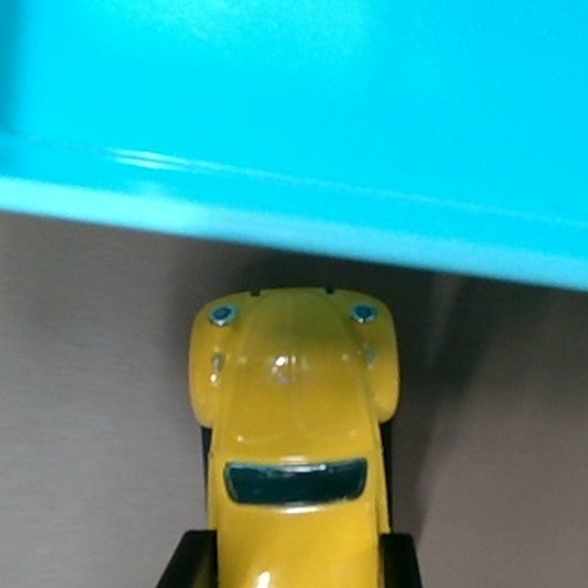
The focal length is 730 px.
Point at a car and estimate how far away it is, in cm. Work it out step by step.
Pixel: (293, 478)
Opposite edges: (208, 508), (388, 508)
Apparent size = 388 − 208 = 180 px
Actual size ≈ 3.8 cm
Depth = focal length × actual size ÷ apparent size = 730 × 3.8 ÷ 180 = 15.4 cm
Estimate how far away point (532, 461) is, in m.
0.210
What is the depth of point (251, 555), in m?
0.146
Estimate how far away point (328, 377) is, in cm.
15.9
